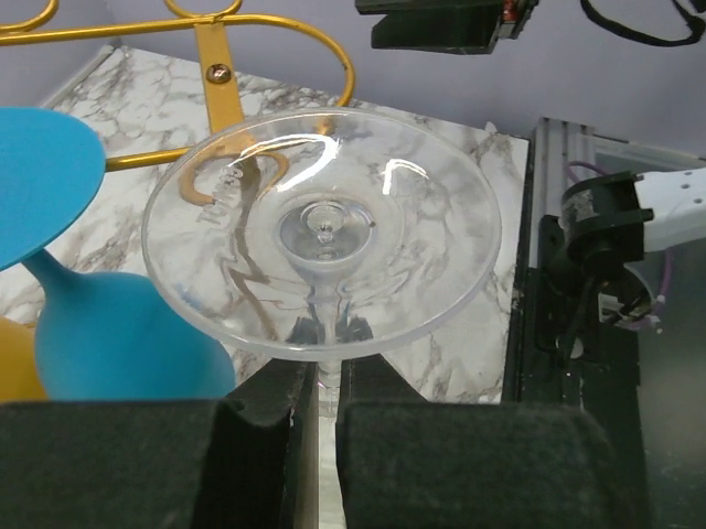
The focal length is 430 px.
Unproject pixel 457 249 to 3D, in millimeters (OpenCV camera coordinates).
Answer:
(25, -5, 108)

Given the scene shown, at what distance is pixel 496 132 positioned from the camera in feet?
2.214

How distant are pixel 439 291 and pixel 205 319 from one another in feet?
0.174

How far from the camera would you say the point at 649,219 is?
0.382 m

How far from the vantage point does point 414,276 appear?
106mm

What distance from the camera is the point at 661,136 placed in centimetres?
66.0

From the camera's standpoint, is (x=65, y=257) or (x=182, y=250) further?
(x=65, y=257)

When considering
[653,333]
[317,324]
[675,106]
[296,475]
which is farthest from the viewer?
[675,106]

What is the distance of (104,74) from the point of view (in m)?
0.696

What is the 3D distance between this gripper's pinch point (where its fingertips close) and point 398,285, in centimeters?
5.0

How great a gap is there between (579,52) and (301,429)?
698 millimetres

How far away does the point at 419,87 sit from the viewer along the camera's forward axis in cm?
69.4

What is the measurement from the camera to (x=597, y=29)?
1.853 ft

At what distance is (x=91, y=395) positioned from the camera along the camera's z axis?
7.09 inches

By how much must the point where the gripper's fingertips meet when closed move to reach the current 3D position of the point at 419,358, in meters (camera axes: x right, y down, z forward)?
(0.074, 0.076, 0.312)

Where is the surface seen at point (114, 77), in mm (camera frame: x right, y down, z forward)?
(-394, -312, 694)

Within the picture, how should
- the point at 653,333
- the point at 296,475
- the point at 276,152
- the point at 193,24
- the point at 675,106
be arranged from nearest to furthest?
the point at 296,475 → the point at 276,152 → the point at 193,24 → the point at 653,333 → the point at 675,106

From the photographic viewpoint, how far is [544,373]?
1.503 feet

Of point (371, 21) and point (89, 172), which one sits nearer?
point (89, 172)

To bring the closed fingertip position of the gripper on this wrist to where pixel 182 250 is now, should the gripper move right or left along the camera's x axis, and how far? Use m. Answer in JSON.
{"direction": "left", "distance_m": 0.036}

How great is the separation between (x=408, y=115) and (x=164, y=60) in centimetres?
42.4

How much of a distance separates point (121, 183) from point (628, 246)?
0.600m

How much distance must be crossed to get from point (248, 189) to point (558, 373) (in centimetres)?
43.9

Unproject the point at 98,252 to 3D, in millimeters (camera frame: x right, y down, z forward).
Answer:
(-306, -20, 509)

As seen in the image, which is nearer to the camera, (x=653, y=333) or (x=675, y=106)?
(x=653, y=333)

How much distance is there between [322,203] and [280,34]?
671mm

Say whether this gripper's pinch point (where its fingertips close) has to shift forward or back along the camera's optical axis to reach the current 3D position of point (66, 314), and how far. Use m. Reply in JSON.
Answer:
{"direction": "forward", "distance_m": 0.019}
